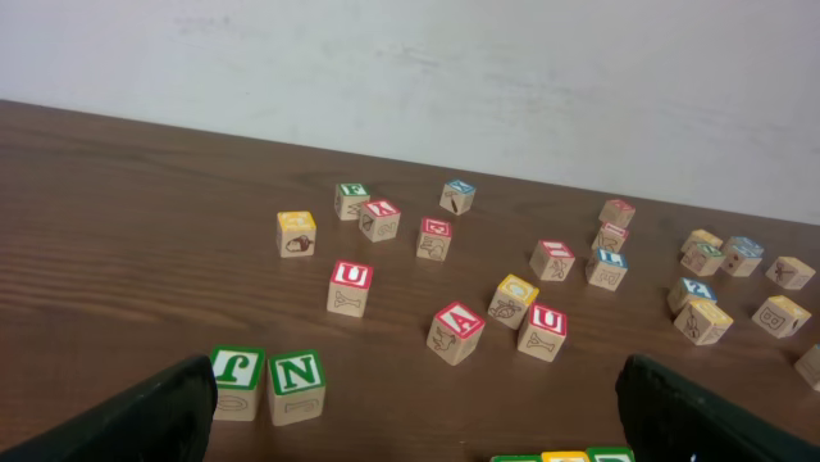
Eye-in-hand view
Q: Measure the gap from the fingertips to the green-faced cube at <237, 361>. Use m.
A: 0.185 meters
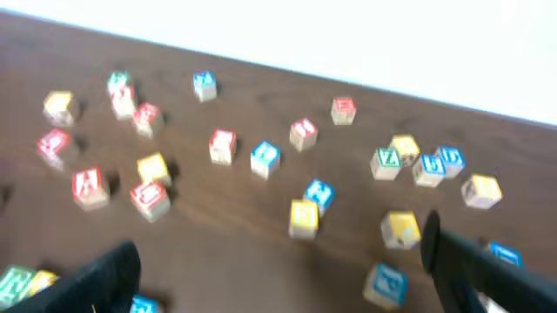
Q: Measure the gap from the fingertips to the yellow cube at <151, 164>. Use m.
A: 0.304 meters
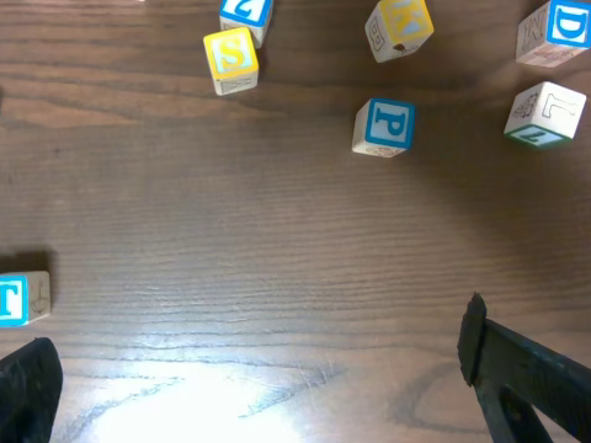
Q: Measure the gap from the fingertips to the green-faced cube at <548, 106>. Use m.
A: 0.274 meters
